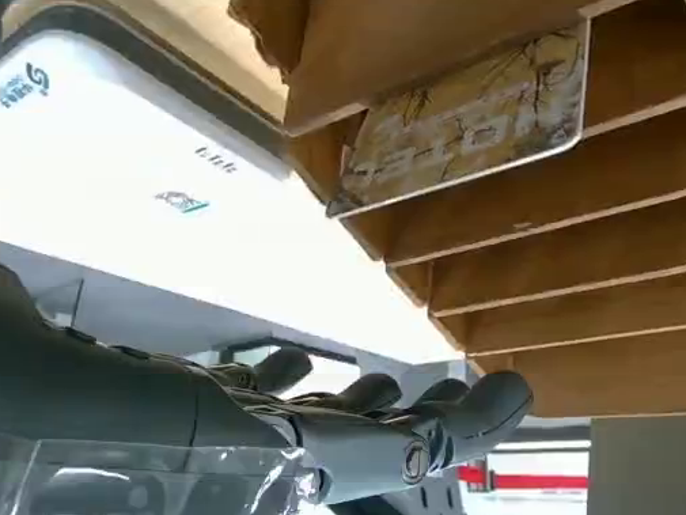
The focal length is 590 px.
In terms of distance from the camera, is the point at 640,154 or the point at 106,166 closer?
the point at 640,154

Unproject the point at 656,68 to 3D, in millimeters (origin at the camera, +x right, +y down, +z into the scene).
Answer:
(67, -41, 121)

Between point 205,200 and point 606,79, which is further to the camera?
point 205,200

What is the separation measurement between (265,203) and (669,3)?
8.92 inches

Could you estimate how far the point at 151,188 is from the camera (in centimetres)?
31.0

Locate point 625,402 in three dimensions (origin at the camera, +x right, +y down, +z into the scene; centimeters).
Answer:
(9.6, 5.0, 19.5)

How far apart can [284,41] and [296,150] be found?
3.2 centimetres

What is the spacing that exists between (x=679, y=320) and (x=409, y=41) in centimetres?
11.2

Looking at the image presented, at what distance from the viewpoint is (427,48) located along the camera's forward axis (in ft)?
0.44

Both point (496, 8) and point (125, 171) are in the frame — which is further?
point (125, 171)

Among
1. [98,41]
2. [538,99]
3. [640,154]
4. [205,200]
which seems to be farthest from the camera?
[205,200]

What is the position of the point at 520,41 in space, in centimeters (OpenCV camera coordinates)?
(3.7, -4.4, 11.8)

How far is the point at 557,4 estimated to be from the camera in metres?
0.11

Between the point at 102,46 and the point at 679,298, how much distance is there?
0.711 ft

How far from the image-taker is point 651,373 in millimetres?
192

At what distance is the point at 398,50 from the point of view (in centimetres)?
14.0

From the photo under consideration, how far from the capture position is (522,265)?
18.1cm

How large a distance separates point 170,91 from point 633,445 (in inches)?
11.07

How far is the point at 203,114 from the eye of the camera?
0.837 ft

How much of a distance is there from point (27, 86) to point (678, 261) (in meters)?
0.24

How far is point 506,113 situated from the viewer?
0.348 feet

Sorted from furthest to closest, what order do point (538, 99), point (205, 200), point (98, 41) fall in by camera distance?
point (205, 200)
point (98, 41)
point (538, 99)

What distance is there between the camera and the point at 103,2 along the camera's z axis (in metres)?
0.23
